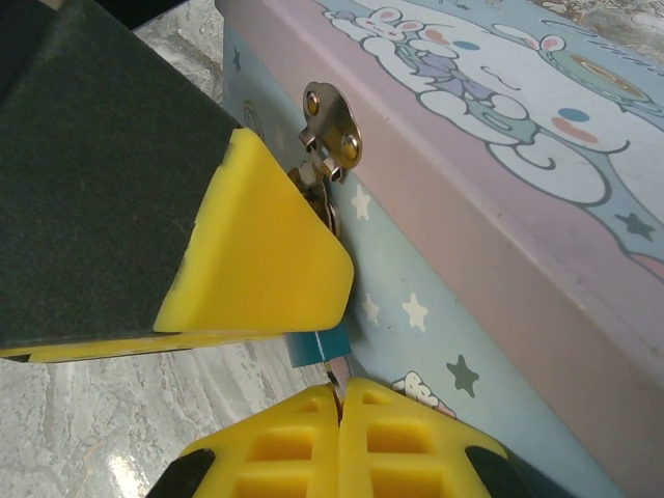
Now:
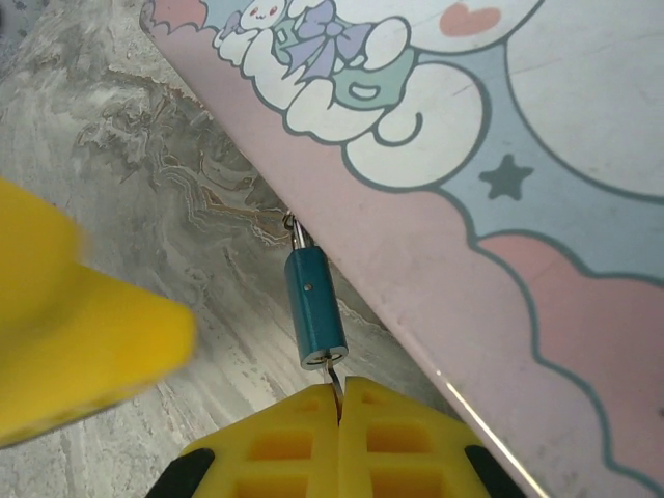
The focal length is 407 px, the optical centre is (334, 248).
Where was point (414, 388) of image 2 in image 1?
hidden
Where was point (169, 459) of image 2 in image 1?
[155, 411]
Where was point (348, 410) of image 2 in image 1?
moved
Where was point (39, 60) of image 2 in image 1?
out of view
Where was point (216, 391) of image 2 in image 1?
[213, 371]
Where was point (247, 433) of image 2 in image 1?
on the gripper
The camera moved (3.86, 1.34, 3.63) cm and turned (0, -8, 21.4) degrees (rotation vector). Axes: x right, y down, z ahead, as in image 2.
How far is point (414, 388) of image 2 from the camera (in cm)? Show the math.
Same point in image 1: hidden, so can't triangulate
Depth ≈ 11.7 cm
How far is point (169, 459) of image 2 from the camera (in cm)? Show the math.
Same point in image 1: (155, 411)
Lens distortion: small
Without the rotation = (155, 411) rotated by (0, 8, -21.4) degrees = (286, 446)
Shift in x = 286 − 169 = 117 px
Pixels from centre = 286 − 334 = -48 px
Depth = (focal length × move right − pixels from centre × move ahead) ÷ shift = (407 × 3.86 − (-48) × 3.63) ÷ 117 = (1571.02 − (-174.24)) ÷ 117 = 1745.26 ÷ 117 = 14.9 cm
